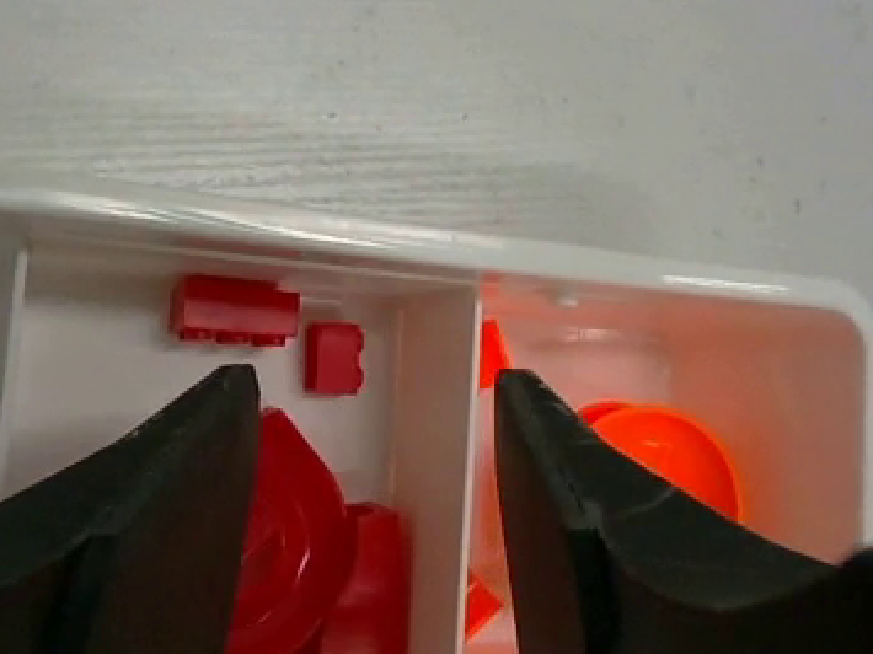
1. which direction should the gripper slide sideways so it gets closer to the tiny red lego at pixel (335, 374)?
left
2. Picture the gripper moving 5.4 cm forward the way it points: would its fingertips end up past the tiny red lego at pixel (335, 374)? Write 1 for yes and 0 for no.
1
